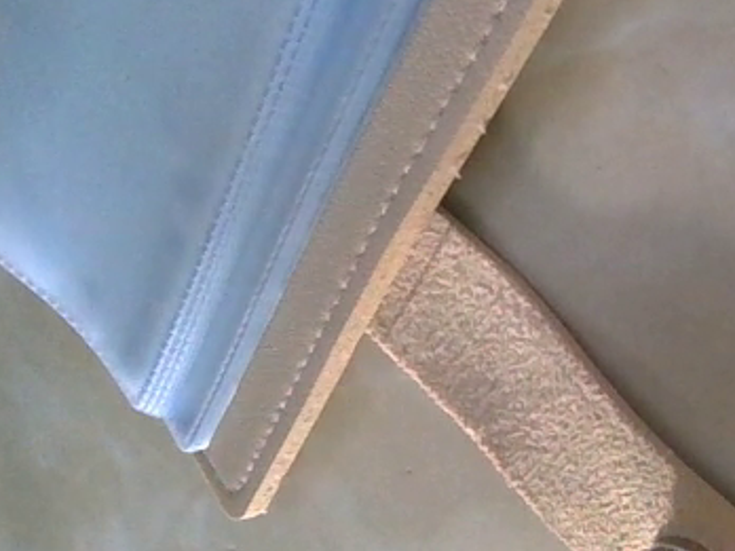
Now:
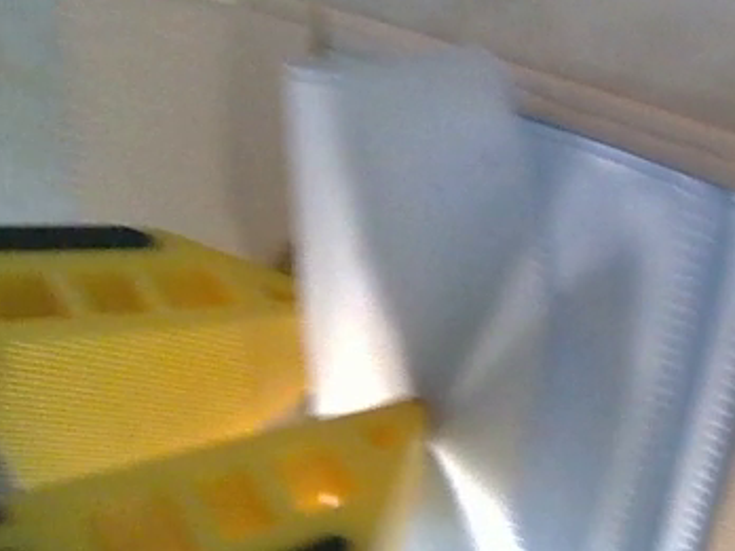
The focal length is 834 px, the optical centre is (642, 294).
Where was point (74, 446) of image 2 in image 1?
out of view
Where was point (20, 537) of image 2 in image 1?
out of view
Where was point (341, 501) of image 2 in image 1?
out of view
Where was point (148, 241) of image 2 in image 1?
out of view
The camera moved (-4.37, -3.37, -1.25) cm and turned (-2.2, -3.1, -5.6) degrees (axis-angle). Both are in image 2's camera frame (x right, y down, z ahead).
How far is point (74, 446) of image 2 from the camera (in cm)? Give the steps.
In image 1: out of view, so can't triangulate
Depth ~ 12.7 cm
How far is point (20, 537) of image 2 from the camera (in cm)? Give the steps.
In image 1: out of view, so can't triangulate
Depth ~ 9.1 cm
